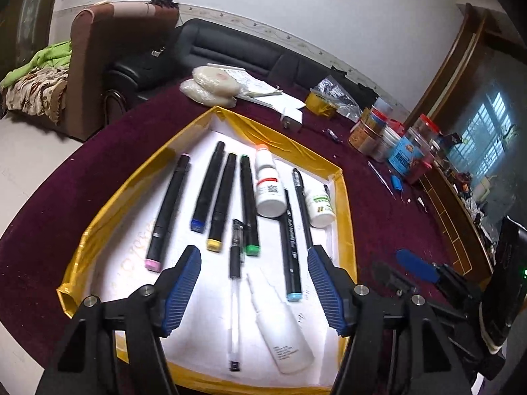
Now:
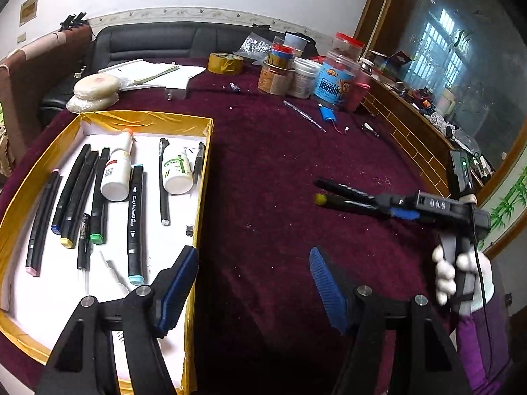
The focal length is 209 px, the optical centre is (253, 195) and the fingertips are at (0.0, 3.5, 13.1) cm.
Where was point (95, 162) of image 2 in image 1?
[236, 167]
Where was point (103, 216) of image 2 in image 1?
[256, 229]
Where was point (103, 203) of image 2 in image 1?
[255, 215]
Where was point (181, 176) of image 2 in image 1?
[331, 215]
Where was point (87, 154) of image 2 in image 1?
[226, 154]
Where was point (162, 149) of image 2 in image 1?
[300, 180]
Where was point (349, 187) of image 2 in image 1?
[411, 253]
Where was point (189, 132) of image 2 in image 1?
[316, 172]
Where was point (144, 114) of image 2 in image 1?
[284, 138]
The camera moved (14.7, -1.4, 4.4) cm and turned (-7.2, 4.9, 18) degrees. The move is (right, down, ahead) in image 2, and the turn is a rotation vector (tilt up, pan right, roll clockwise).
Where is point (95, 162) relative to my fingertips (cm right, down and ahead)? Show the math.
Match in image 1: (236, 167)
Lens distortion: too large to triangulate
Estimated depth ≈ 21.4 cm
Right of the camera ≈ -20.7 cm
Down from the camera ≈ -4.3 cm
Offset = (right, down, depth) - fingertips = (-20.7, -4.3, 21.4) - (0.0, 3.5, 13.1) = (-20.7, -7.8, 8.3) cm
Is that point where the fingertips would close? no
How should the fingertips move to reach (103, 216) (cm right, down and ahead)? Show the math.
Match in image 1: (256, 229)
Lens distortion: too large to triangulate
Estimated depth ≈ 17.5 cm
Right of the camera ≈ -15.6 cm
Down from the camera ≈ 2.2 cm
Offset = (right, down, depth) - fingertips = (-15.6, 2.2, 17.5) - (0.0, 3.5, 13.1) = (-15.6, -1.3, 4.4) cm
Is that point where the fingertips would close? no
